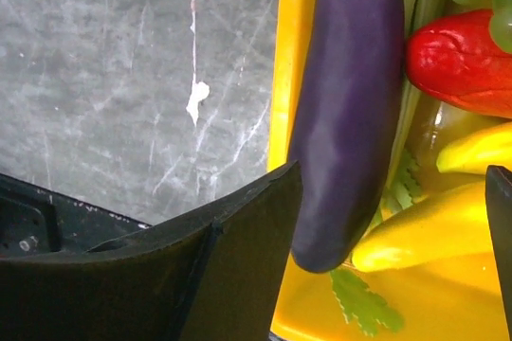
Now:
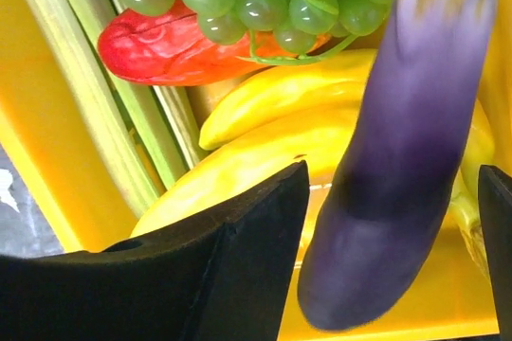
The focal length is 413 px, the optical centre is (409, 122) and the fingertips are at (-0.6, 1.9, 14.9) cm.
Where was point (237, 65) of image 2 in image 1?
out of view
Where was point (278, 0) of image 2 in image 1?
out of view
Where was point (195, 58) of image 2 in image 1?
[500, 97]
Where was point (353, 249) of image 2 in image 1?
out of view
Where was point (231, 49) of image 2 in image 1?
out of view
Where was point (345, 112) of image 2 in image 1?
out of view
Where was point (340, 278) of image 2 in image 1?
out of view
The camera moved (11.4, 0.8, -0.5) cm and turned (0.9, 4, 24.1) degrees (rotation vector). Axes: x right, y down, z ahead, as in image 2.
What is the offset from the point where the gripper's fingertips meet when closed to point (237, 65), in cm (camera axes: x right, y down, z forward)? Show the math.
In image 1: out of view, so can't triangulate
Depth ≈ 19.1 cm
Right of the camera = (x − centre x) × depth / focal length = (237 − 409) × 19.1 / 413 = -8.0 cm
Down from the camera = (y − centre y) × depth / focal length = (65 − 122) × 19.1 / 413 = -2.6 cm
Offset = (right, down, depth) − fingertips = (-8.0, -2.6, 19.1) − (-0.6, 1.9, 14.9) = (-7.4, -4.5, 4.2) cm
Is that point where the fingertips would close? no
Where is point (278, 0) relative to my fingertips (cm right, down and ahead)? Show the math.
In image 1: out of view, so can't triangulate
Depth ≈ 15.3 cm
Right of the camera = (x − centre x) × depth / focal length = (278 − 409) × 15.3 / 413 = -4.9 cm
Down from the camera = (y − centre y) × depth / focal length = (0 − 122) × 15.3 / 413 = -4.5 cm
Offset = (right, down, depth) − fingertips = (-4.9, -4.5, 15.3) − (-0.6, 1.9, 14.9) = (-4.3, -6.4, 0.4) cm
Is that point where the fingertips would close? no
